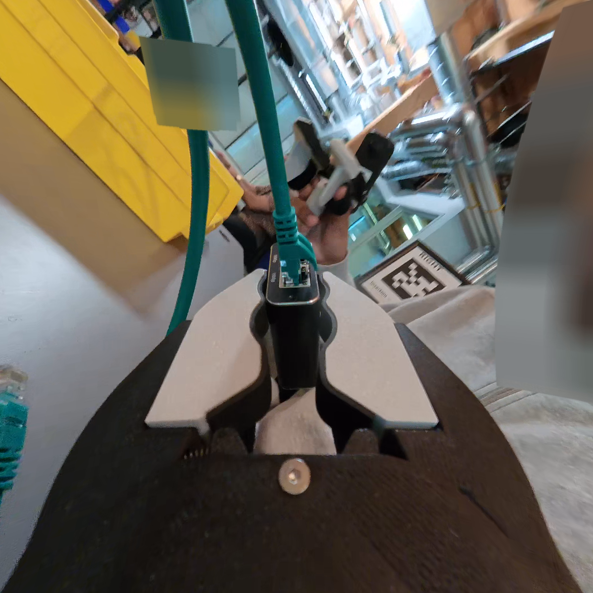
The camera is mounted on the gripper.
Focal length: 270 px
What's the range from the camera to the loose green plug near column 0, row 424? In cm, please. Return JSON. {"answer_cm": 9.9}
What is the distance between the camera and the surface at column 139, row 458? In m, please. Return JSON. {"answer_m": 0.057}
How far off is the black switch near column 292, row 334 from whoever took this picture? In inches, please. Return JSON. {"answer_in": 4.3}
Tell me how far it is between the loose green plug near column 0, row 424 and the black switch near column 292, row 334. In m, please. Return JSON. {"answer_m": 0.111}
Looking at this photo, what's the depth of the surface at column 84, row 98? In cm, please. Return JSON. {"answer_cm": 25.4}
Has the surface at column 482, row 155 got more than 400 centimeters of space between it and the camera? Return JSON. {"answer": false}
